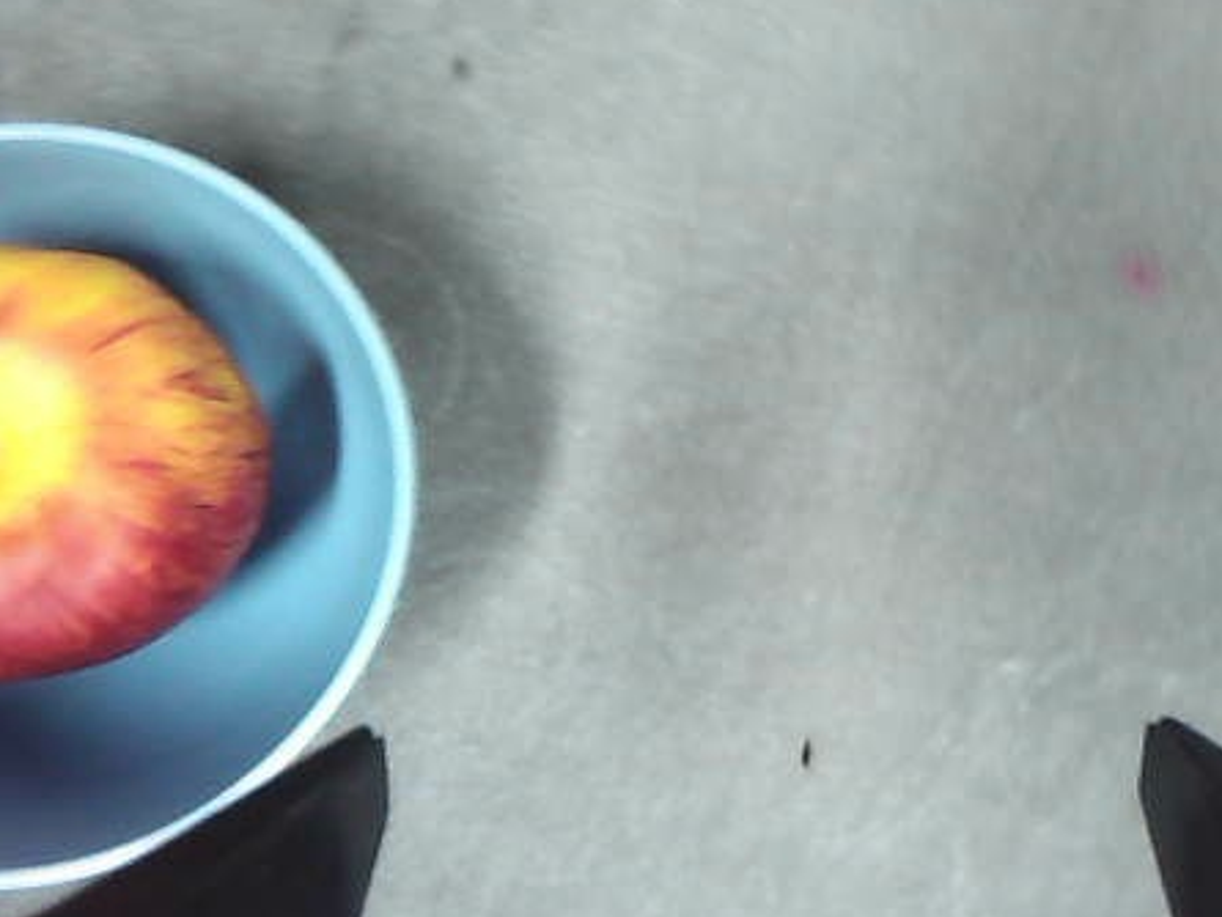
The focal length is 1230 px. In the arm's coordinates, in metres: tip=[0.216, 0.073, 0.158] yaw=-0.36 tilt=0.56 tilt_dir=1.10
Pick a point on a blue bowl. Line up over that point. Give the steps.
Blue bowl: at (26, 783)
Spot straight below the gripper: (718, 730)
Offset right in the picture ≈ -0.117 m
Offset up in the picture ≈ -0.009 m
Picture right, in the arm's axes = (cos(yaw), sin(yaw)) = (cos(-0.36), sin(-0.36)) = (0.936, -0.352)
Picture up, in the arm's axes = (-sin(yaw), cos(yaw)) = (0.352, 0.936)
Move = offset right * picture right + offset up * picture up = -0.117 * (0.936, -0.352) + (-0.009) * (0.352, 0.936) = (-0.113, 0.033) m
Goal = tip + move = (0.216, 0.073) + (-0.113, 0.033) = (0.103, 0.106) m
Length of the move = sqrt((-0.113)^2 + 0.033^2) = 0.118 m
Already lined up (within 0.02 m)? 0.118 >= 0.02, so no
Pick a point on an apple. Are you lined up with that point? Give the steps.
Apple: at (70, 435)
Spot straight below the gripper: (718, 730)
Offset right in the picture ≈ -0.101 m
Offset up in the picture ≈ 0.045 m
Picture right, in the arm's axes = (cos(yaw), sin(yaw)) = (cos(-0.36), sin(-0.36)) = (0.936, -0.352)
Picture up, in the arm's axes = (-sin(yaw), cos(yaw)) = (0.352, 0.936)
Move = offset right * picture right + offset up * picture up = -0.101 * (0.936, -0.352) + 0.045 * (0.352, 0.936) = (-0.079, 0.078) m
Goal = tip + move = (0.216, 0.073) + (-0.079, 0.078) = (0.137, 0.151) m
Length of the move = sqrt((-0.079)^2 + 0.078^2) = 0.111 m
Lined up (within 0.02 m)? 0.111 >= 0.02, so no
